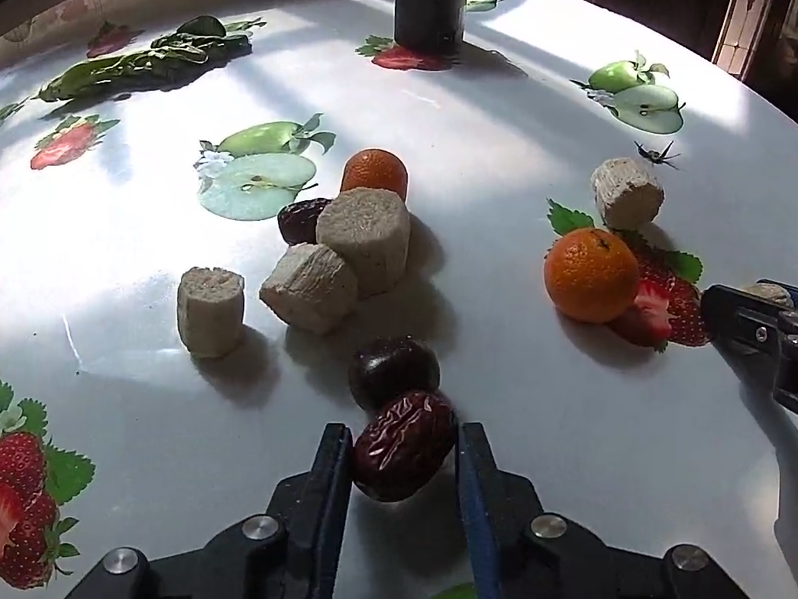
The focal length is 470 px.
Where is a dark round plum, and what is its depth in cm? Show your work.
Position in the image: (393, 370)
Opposite edges: (349, 387), (434, 354)
Span in pixels = sqrt((434 - 349)^2 + (387 - 354)^2) = 91 px
Physical span ≈ 2.7 cm
Distance from the camera = focal length * physical span / span in pixels = 470 * 2.7 / 91 = 13.9 cm
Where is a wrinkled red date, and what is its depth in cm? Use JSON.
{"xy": [404, 448], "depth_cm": 11.4}
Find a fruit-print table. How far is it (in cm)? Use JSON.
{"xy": [116, 273], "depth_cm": 17.8}
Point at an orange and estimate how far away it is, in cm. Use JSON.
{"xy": [592, 273], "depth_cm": 15.0}
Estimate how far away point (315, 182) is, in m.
0.217
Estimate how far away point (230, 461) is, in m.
0.132
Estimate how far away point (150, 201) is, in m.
0.209
